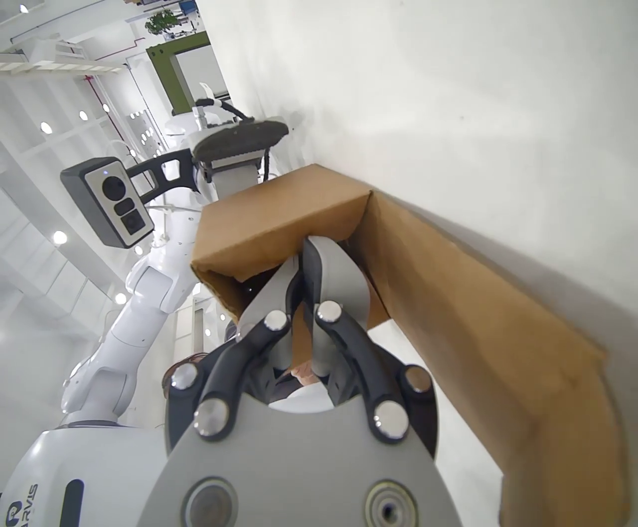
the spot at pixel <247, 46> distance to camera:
7.8 inches.
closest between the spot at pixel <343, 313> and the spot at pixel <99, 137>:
The spot at pixel <343, 313>.
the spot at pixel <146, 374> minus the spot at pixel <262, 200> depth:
159.3 inches.
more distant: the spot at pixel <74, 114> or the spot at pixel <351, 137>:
The spot at pixel <74, 114>.
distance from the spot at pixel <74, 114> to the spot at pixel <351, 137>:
305.2 inches.
